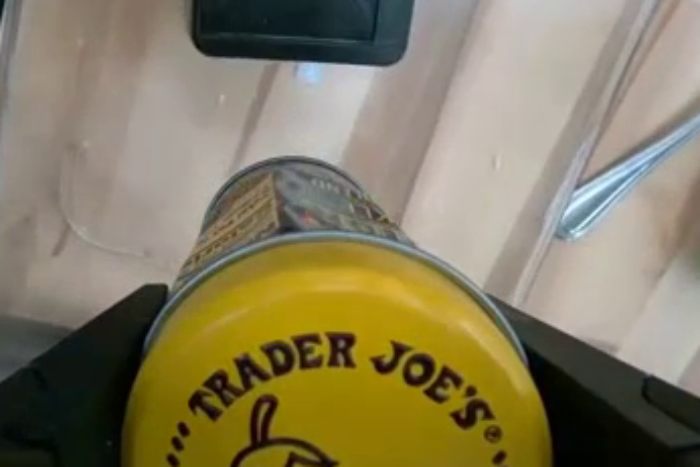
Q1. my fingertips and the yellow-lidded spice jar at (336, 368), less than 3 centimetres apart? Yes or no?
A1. No.

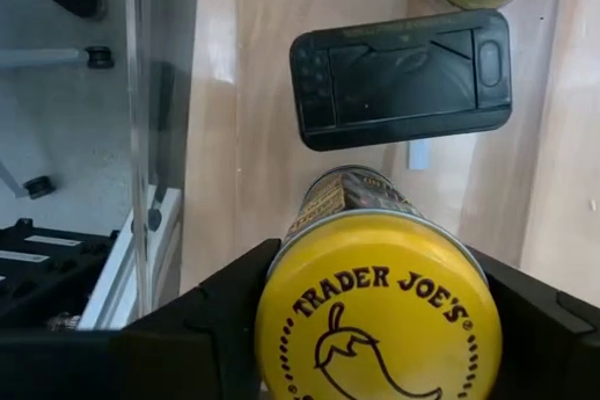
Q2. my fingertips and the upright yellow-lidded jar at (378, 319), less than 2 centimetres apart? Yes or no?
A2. No.

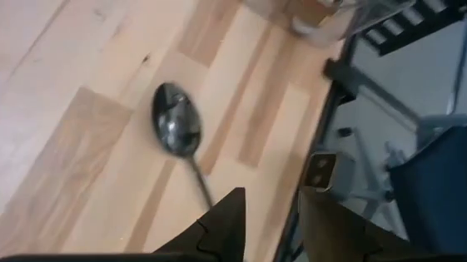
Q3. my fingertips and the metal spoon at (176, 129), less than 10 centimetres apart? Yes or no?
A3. No.

